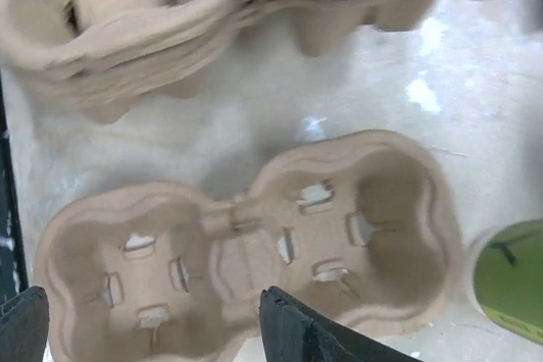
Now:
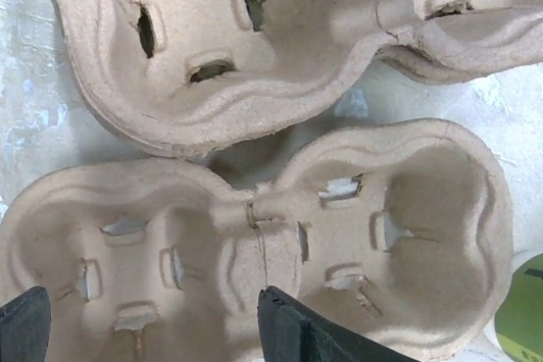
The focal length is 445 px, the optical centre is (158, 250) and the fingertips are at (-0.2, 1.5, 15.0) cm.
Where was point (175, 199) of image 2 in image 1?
[172, 215]
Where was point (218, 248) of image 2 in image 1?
[208, 250]
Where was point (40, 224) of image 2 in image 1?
[68, 244]
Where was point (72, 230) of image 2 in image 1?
[95, 250]
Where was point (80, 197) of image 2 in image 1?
[96, 218]
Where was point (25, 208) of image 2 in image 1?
[55, 230]
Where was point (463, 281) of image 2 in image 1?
[426, 263]
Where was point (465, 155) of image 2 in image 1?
[405, 156]
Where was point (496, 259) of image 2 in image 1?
[446, 239]
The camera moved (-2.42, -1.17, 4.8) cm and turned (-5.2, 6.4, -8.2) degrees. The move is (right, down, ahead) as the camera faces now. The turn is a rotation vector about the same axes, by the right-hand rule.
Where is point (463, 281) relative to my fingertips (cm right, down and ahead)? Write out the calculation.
Match in image 1: (426, 263)
Lens distortion: small
With the camera's turn undone = (426, 263) rotated by (5.2, -6.4, 8.2) degrees = (360, 256)
Parallax in x = 360 - 463 = -103 px
Pixels from centre = 360 - 158 = 202 px
Depth = (focal length × move right - pixels from centre × move ahead) / parallax = (445 × (-2.42) - 202 × 4.8) / (-103) = (-1076.9 - 969.6) / (-103) = -2046.5 / (-103) = 19.9 cm
Right of the camera ≈ 13.9 cm
Down from the camera ≈ 1.4 cm
From the fingertips = (right, down, depth) - fingertips = (13.9, 1.4, 19.9) - (-0.2, 1.5, 15.0) = (14.1, -0.1, 4.9) cm
If I closed now, would that point be between the fingertips? no
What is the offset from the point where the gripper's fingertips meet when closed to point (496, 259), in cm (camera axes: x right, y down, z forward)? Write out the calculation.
Match in image 1: (446, 239)
Lens distortion: small
With the camera's turn undone = (446, 239) rotated by (5.2, -6.4, 8.2) degrees = (382, 236)
Parallax in x = 382 - 496 = -114 px
Pixels from centre = 382 - 158 = 224 px
Depth = (focal length × move right - pixels from centre × move ahead) / parallax = (445 × (-2.42) - 224 × 4.8) / (-114) = (-1076.9 - 1075.2) / (-114) = -2152.1 / (-114) = 18.9 cm
Right of the camera ≈ 14.6 cm
Down from the camera ≈ 0.4 cm
From the fingertips = (right, down, depth) - fingertips = (14.6, 0.4, 18.9) - (-0.2, 1.5, 15.0) = (14.8, -1.1, 3.9) cm
If I closed now, would that point be between the fingertips? no
